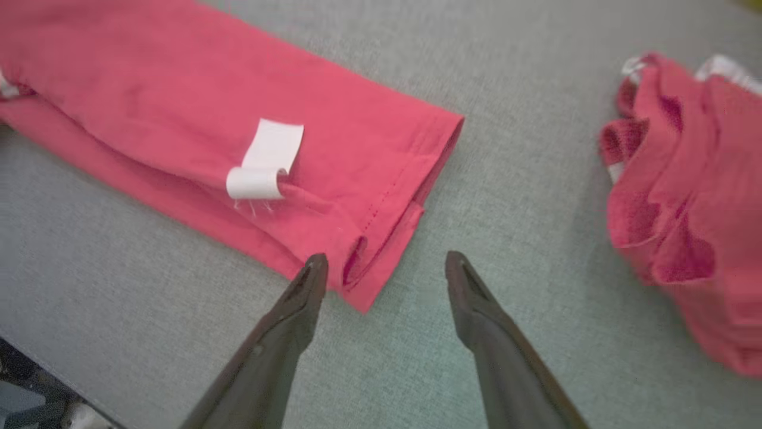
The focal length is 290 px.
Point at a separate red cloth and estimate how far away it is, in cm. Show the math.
Position in the image: (149, 79)
Edges: (163, 212), (250, 26)
Span in the image = √((250 − 163)² + (212 − 26)²) = 205 px
Physical span ≈ 12.8 cm
Distance from the camera = focal length × physical span ÷ span in the image = 290 × 12.8 ÷ 205 = 18.1 cm
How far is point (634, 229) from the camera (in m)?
0.129
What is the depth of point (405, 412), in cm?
15.6
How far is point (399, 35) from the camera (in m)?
0.189
